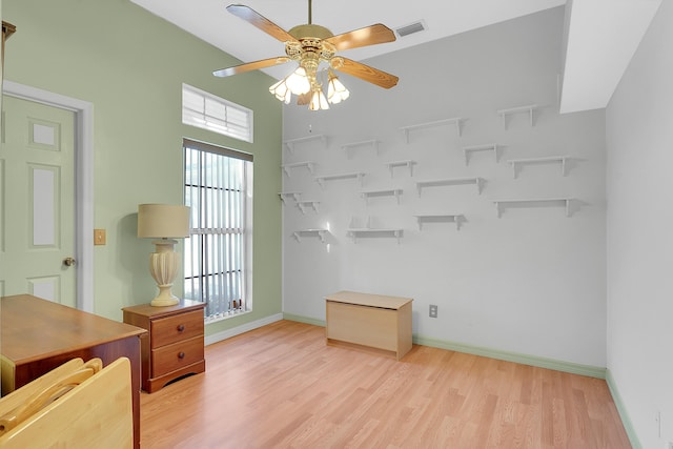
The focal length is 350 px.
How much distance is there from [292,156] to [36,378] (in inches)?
148

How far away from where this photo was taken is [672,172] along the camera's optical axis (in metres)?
1.49

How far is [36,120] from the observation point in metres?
2.53

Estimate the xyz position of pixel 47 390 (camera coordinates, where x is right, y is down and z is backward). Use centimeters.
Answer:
(-73, 42, -90)

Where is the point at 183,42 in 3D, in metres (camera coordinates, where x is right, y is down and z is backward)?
(-1.49, -1.77, -3.46)

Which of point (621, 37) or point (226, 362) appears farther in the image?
point (226, 362)

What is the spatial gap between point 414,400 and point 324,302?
1977 mm

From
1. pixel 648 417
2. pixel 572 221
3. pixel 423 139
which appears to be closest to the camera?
pixel 648 417

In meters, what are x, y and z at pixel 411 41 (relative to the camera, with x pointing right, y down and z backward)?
(0.78, -1.90, -3.69)

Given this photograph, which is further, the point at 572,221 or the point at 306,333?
the point at 306,333

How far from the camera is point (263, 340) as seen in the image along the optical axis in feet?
12.6

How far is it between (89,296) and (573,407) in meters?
3.65

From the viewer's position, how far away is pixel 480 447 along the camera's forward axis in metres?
2.03

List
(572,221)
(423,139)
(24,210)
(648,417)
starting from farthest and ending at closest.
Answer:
1. (423,139)
2. (572,221)
3. (24,210)
4. (648,417)

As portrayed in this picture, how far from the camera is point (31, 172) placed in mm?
2494

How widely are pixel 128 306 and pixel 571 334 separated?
376cm

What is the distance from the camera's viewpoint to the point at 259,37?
143 inches

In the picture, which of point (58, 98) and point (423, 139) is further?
point (423, 139)

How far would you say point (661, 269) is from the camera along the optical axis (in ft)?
5.32

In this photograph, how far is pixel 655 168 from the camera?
1695 mm

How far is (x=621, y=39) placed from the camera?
6.29 ft

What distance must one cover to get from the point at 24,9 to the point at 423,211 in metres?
3.55

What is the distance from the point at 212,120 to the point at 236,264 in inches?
64.5
